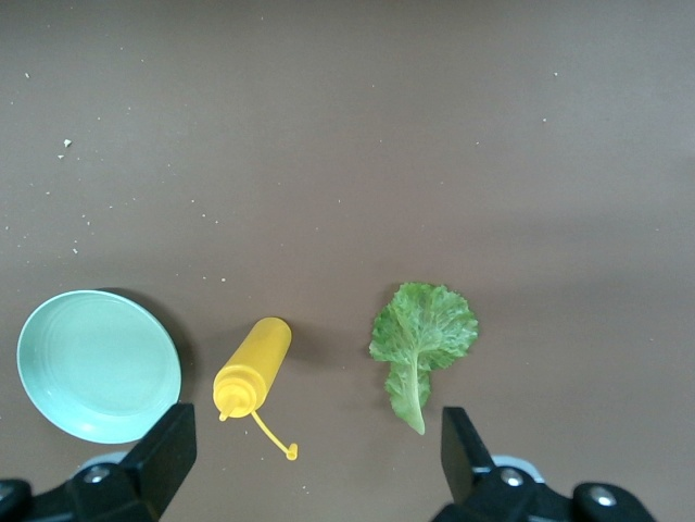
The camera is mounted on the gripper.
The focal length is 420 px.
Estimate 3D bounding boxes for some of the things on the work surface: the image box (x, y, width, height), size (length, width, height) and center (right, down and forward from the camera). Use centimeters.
- yellow squeeze bottle: [213, 318, 85, 142], [9.0, 4.3, 15.7], [-6.9, 10.8, 42.6] cm
- green lettuce leaf: [369, 283, 109, 152], [14.8, 10.6, 3.7], [7.7, 9.8, 47.7] cm

